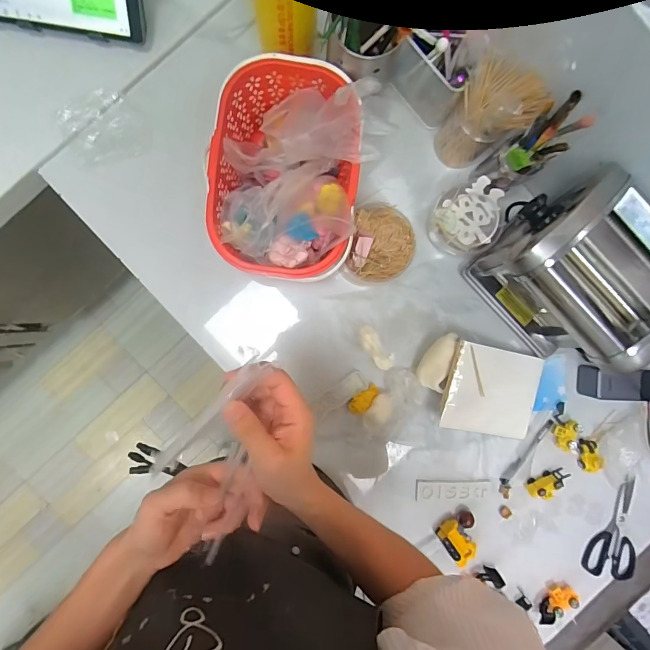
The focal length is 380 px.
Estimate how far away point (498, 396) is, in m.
0.640
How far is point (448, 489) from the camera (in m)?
0.664
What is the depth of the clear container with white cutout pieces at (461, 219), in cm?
63.9
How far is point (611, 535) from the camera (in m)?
0.677
